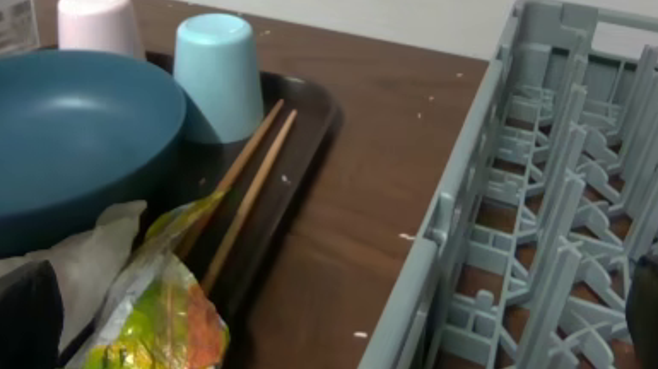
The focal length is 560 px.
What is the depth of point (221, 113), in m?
0.42
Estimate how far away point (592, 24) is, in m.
0.48
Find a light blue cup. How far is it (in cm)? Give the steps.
Position in the image: (217, 74)
Opposite edges: (207, 14), (226, 142)
Span in the image = √((226 − 207)² + (142 − 14)²) = 129 px
Actual span ≈ 10.0 cm
Distance from the camera = focal length × actual span / span in the image = 560 × 10.0 / 129 = 43.4 cm
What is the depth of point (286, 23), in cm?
66.9
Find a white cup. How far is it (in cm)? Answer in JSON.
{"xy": [96, 12], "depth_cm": 43.9}
